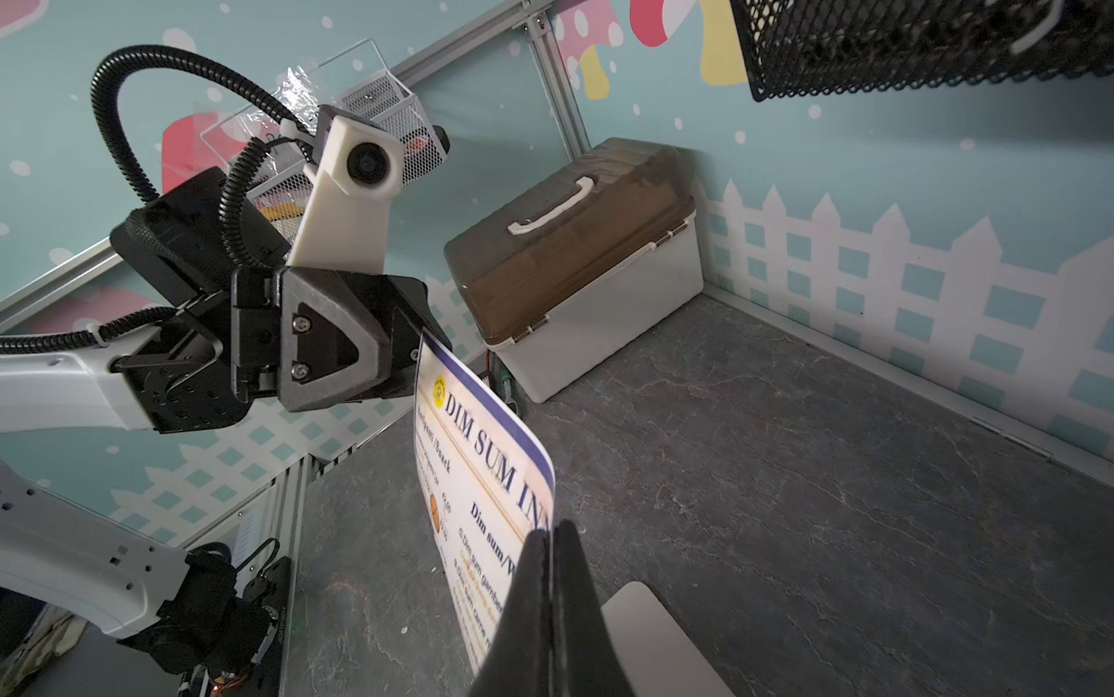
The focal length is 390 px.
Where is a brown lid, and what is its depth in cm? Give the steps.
Position in the image: (579, 253)
Edge pixels: (465, 300), (679, 162)
Size in the image = √((679 − 465)² + (300 − 162)²) = 255 px
True size ≈ 31.0 cm
Distance from the camera = focal length × true size ÷ size in the image = 390 × 31.0 ÷ 255 = 47.4 cm
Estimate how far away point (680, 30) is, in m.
0.436
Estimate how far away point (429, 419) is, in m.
0.168
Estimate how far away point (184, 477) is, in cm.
67.3
